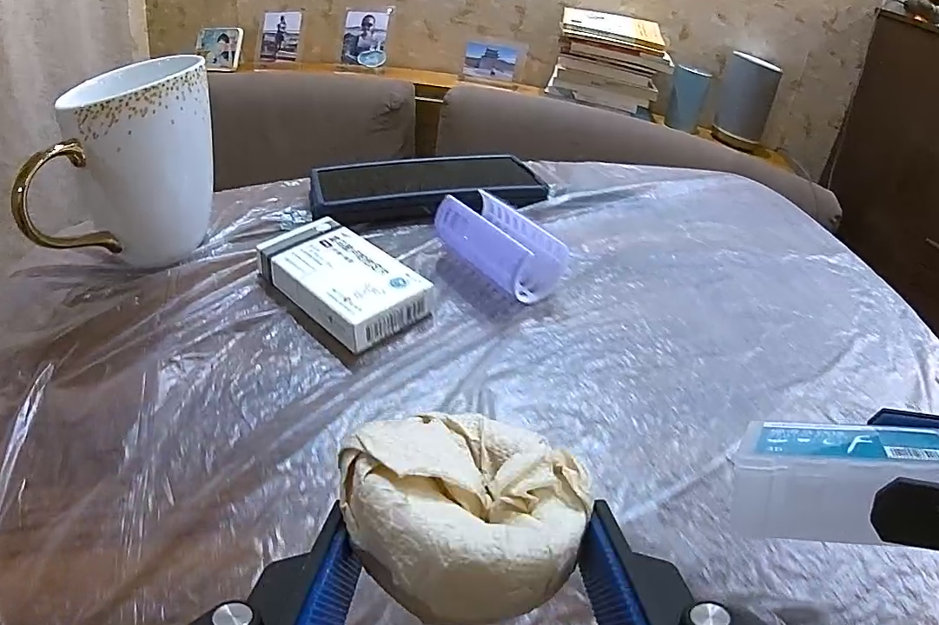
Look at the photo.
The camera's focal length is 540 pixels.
Question: Find the true width of the white cloth at pixel (465,514). Give it in m. Just the number.
Answer: 0.056

